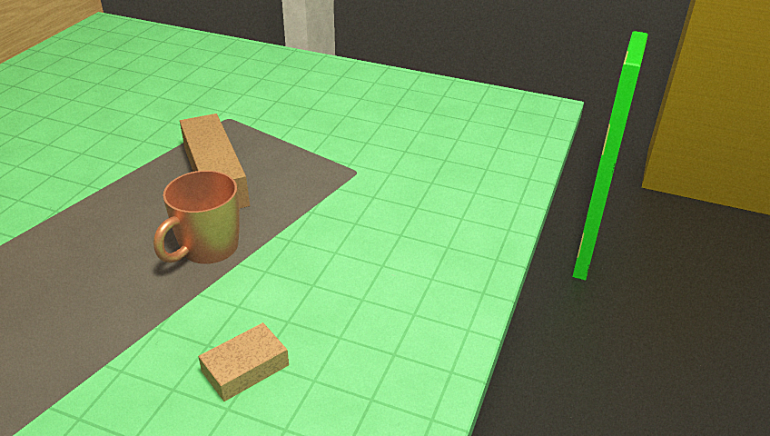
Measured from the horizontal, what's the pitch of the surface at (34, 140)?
0°.
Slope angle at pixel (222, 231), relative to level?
85°.
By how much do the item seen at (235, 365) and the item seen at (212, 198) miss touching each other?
122 mm.
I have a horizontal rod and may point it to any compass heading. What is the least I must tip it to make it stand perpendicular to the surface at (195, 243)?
7°.
